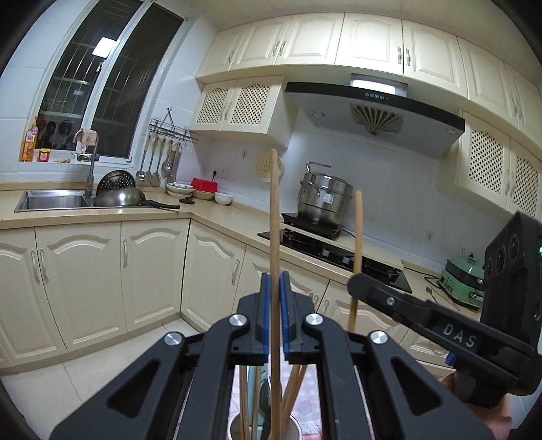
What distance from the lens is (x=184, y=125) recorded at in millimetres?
1417

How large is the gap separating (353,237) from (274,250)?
116.5 cm

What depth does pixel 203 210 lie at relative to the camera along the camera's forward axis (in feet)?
4.00

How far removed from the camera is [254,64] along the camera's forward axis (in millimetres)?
1038

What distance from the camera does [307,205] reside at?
3.420 ft

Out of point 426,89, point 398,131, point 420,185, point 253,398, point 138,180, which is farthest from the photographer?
point 138,180

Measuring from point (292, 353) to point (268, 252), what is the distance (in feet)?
2.74

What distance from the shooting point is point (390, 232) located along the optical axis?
116.5cm

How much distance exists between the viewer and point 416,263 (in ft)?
3.56

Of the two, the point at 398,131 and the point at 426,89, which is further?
the point at 398,131

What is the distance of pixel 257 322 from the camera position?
0.08 meters

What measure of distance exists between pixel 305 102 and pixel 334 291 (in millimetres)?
954

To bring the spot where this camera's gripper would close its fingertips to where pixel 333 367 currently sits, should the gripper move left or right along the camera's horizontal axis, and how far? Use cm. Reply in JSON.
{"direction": "right", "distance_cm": 1.9}

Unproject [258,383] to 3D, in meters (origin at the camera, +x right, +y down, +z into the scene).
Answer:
(-0.015, 0.163, 0.171)

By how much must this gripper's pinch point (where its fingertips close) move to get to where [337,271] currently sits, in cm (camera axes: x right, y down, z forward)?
(25.0, 14.2, 64.6)

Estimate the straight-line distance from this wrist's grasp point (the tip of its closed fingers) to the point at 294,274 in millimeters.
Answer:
751

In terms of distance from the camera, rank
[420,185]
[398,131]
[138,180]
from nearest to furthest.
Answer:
[398,131]
[420,185]
[138,180]

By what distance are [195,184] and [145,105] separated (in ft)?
2.55

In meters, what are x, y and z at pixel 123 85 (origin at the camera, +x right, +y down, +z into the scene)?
(-1.026, -0.971, 0.894)

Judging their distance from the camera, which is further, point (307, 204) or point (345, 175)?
point (345, 175)

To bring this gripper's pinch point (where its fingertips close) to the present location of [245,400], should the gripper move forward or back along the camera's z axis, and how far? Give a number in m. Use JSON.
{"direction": "forward", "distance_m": 0.029}

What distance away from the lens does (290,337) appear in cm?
7.3

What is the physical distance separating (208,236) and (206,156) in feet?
3.27

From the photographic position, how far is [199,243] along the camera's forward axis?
3.606ft

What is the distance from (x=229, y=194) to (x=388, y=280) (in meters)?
1.35

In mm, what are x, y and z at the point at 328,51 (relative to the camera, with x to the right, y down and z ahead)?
(306, -979, 825)
